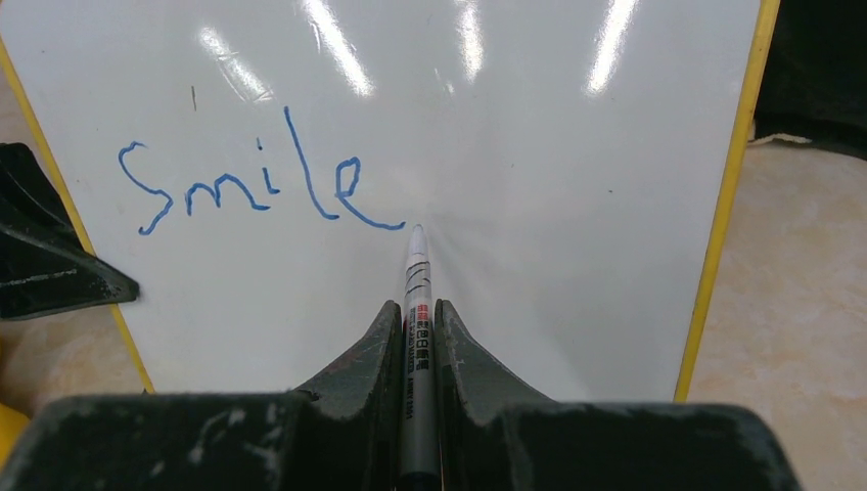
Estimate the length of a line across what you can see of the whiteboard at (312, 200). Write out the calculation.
True size ~ 33.9 cm
Endpoints: (73, 200), (715, 200)
Apparent size = 715 - 73 = 642 px
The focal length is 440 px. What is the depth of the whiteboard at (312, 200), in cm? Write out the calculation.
Distance = focal length * true size / apparent size = 440 * 33.9 / 642 = 23.2 cm
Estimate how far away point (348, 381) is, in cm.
8.0
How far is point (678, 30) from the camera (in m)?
0.168
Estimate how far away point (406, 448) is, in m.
0.084
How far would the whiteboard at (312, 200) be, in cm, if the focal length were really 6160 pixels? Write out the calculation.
Distance = focal length * true size / apparent size = 6160 * 33.9 / 642 = 325.3 cm
